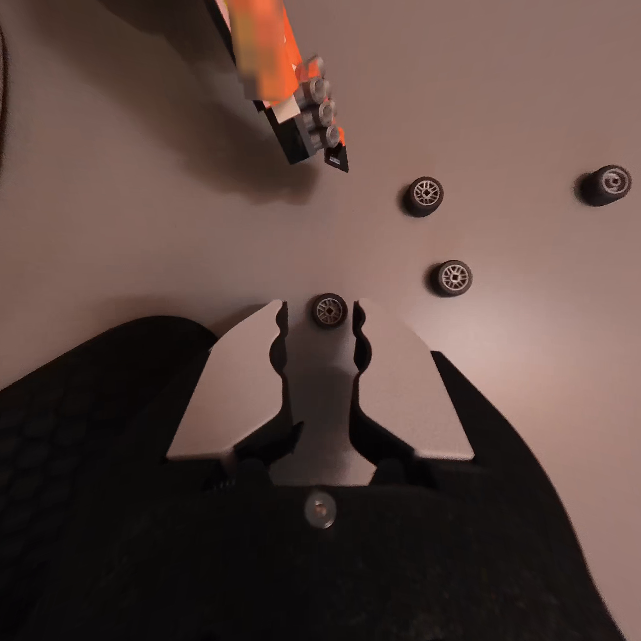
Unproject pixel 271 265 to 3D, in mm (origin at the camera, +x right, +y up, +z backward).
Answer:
(-30, 34, -164)

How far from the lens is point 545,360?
160mm

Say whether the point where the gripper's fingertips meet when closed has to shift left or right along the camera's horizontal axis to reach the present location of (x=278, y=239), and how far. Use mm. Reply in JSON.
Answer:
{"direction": "left", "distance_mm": 26}

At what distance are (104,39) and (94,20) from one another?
14 mm

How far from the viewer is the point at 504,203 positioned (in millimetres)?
164

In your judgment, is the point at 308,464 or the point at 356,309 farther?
the point at 308,464

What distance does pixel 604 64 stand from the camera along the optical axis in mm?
167

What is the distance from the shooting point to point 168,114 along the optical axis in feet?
0.552

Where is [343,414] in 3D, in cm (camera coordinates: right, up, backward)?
(1.4, -5.6, -15.9)

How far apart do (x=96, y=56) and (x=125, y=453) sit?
0.802 ft

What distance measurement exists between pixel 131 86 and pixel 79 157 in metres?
0.055

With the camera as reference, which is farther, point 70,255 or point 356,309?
point 70,255

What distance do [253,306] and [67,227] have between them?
4.91 inches

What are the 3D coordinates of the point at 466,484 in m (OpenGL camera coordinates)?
(0.031, -0.035, -0.057)

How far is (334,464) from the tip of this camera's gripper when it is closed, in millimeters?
94

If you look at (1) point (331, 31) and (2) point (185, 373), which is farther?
(1) point (331, 31)

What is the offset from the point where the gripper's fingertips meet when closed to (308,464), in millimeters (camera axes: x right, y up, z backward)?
(-7, -93, -14)

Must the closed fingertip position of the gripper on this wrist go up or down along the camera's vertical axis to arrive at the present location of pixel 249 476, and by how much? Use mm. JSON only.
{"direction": "down", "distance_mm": 41}

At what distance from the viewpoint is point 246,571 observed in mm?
42

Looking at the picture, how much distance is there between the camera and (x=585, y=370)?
0.160m

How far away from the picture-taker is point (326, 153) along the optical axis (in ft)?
0.417

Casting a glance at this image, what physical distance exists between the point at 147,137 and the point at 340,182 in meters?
0.124

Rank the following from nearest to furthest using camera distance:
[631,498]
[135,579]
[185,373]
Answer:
[135,579] → [185,373] → [631,498]

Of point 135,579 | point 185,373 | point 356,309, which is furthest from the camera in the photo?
point 356,309

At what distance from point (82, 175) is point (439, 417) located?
0.234m

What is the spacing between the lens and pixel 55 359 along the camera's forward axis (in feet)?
0.491

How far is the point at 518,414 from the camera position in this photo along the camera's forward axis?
15.9 centimetres
